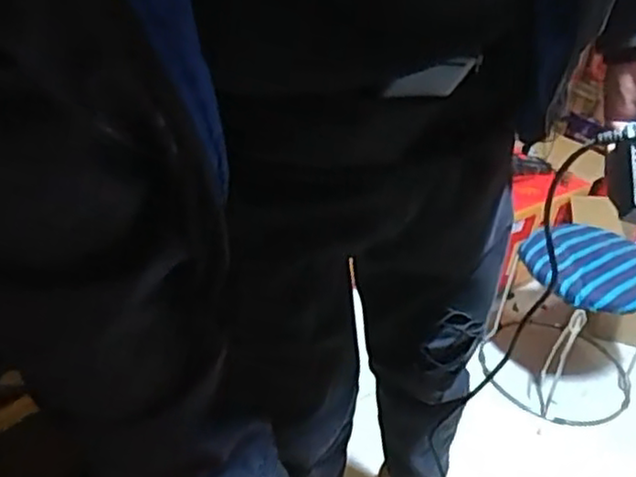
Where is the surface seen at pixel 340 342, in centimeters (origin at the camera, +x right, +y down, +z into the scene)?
(2.4, 11.3, 73.5)

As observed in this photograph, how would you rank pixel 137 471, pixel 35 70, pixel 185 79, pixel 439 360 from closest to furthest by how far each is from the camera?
pixel 185 79, pixel 35 70, pixel 137 471, pixel 439 360

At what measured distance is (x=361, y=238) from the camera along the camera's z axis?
2.046ft

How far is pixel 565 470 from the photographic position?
4.473 ft

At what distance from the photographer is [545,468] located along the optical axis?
1356 millimetres

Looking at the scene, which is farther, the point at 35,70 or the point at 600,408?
the point at 600,408

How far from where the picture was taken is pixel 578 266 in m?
1.33

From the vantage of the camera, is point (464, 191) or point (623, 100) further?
point (464, 191)

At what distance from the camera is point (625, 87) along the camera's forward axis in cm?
48.9

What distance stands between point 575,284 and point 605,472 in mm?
411

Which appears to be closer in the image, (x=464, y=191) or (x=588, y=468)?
(x=464, y=191)

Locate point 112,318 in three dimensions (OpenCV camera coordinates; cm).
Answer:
(-10.3, 4.0, 34.4)

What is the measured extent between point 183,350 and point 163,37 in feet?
0.64

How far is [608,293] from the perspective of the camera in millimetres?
1299

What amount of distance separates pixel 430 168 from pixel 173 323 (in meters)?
0.32

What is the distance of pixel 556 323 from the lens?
1.68 meters

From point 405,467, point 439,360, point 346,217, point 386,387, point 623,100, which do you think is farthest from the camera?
point 405,467

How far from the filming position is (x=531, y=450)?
1377 millimetres

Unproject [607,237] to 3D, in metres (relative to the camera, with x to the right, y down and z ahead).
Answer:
(0.634, -0.003, 1.461)

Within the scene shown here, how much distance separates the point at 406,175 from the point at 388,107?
0.16 metres

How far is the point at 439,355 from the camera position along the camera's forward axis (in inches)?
30.83

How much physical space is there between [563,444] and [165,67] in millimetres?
1382

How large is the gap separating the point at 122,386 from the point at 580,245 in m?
1.23
